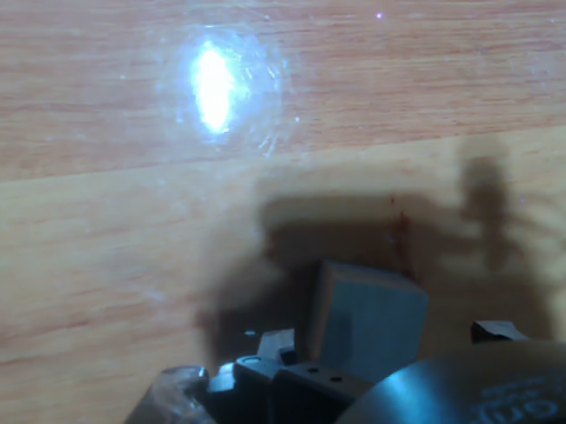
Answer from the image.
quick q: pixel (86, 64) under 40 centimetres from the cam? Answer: yes
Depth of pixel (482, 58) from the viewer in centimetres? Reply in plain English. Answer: That's 30.2 centimetres.
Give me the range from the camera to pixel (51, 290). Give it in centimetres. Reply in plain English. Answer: About 29.9 centimetres.
